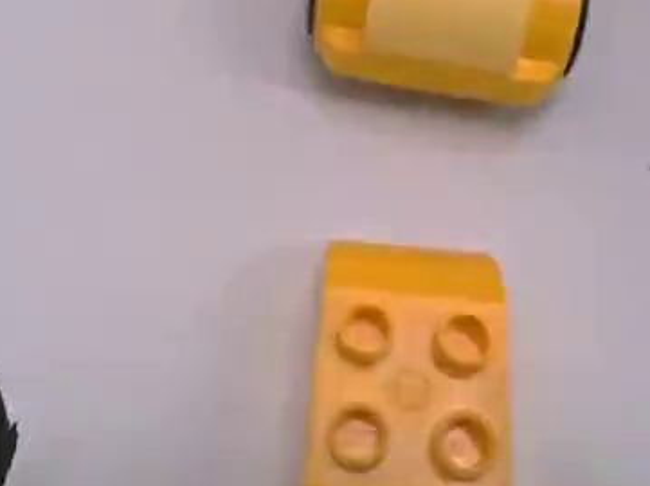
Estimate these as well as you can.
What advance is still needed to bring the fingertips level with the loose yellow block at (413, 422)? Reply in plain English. Along the gripper's pointing direction, the loose yellow block at (413, 422) lies ahead of the fingertips by 11mm.
